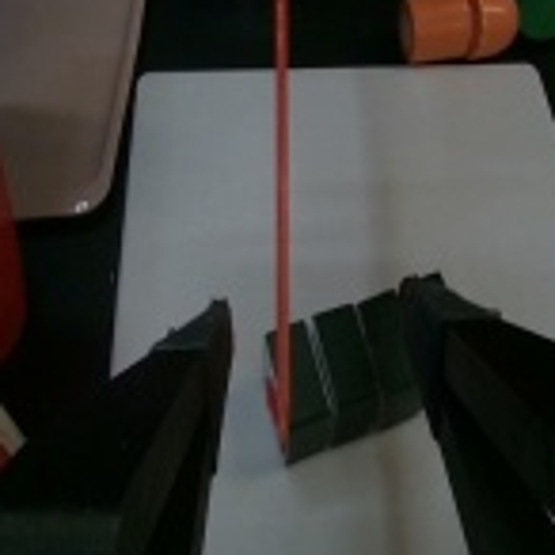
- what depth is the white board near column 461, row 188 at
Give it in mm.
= 408
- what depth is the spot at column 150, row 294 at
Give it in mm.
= 379
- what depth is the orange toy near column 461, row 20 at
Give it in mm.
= 449
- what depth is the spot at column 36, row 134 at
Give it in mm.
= 440
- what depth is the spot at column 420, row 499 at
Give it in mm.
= 317
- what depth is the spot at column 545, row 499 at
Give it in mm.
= 82
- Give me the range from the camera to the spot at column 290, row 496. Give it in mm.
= 321
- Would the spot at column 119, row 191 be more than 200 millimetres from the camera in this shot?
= yes
